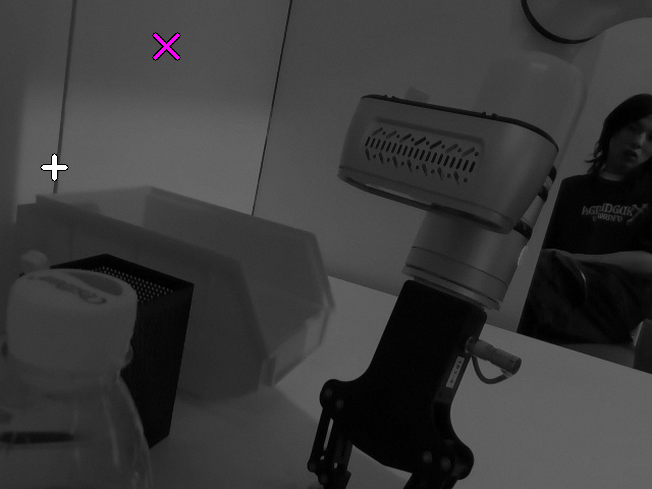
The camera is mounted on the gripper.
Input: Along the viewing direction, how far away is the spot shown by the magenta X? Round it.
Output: 61 centimetres
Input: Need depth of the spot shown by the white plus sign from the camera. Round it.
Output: 52 centimetres
